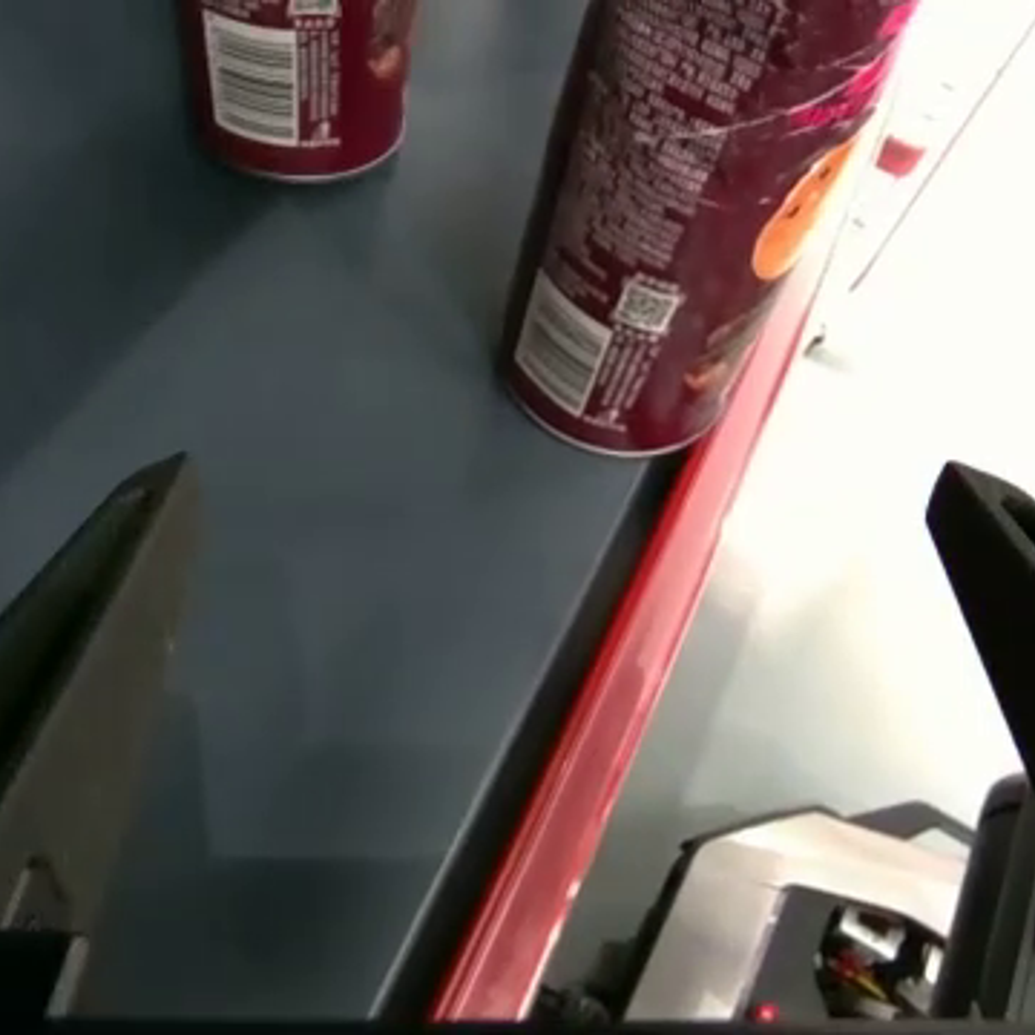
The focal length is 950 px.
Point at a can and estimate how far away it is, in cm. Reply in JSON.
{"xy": [728, 84], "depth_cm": 16.5}
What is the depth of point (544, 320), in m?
0.23
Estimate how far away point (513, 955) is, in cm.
19.4
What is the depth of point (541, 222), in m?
0.23
